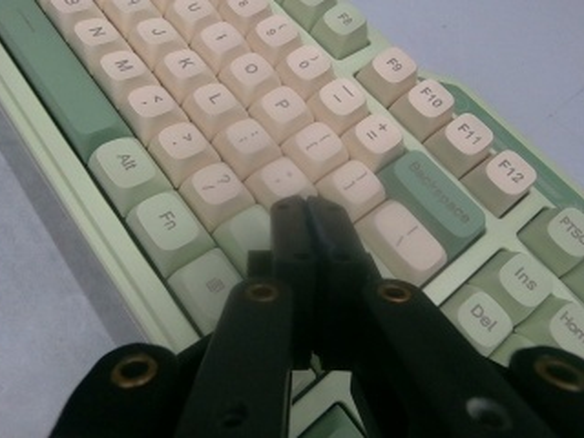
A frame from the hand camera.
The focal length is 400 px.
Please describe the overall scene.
A keyboard with cream and green keycaps lies at an angle on a pale bluish-grey surface. A dark gripper with brass-coloured fittings at its joints extends from the bottom of the view over the keys. Part of the keyboard is hidden behind the gripper, and the keyboard continues beyond the edges of the frame.
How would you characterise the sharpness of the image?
The image is somewhat soft and grainy, although many of the larger printed labels remain legible.
Along the viewing direction, how far away is the surface at 458,400?
2.0 inches
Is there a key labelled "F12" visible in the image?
Yes, a key labelled "F12" is visible.
